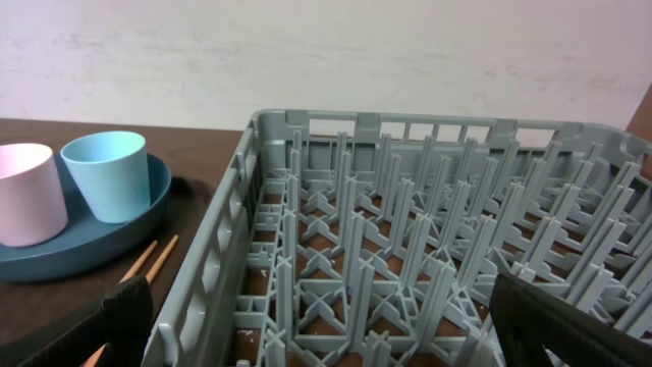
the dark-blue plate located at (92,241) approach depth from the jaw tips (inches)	6
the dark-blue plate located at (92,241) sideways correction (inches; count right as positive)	-8
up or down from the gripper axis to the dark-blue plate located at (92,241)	down
